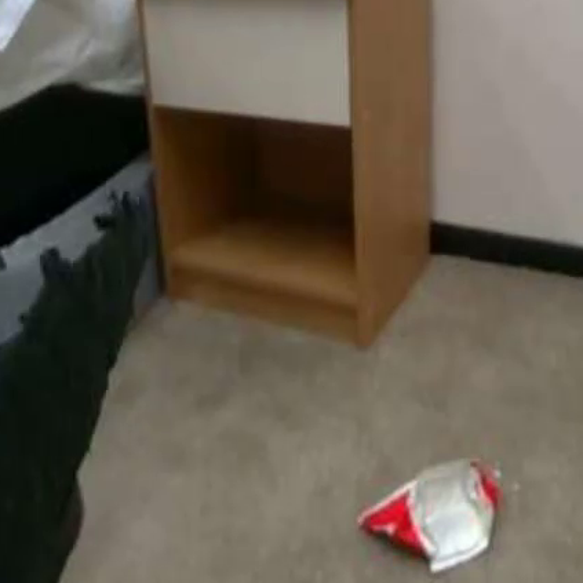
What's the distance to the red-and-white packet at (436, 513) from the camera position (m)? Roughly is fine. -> Looks like 0.75 m.
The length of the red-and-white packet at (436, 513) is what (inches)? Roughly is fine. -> Roughly 5 in.
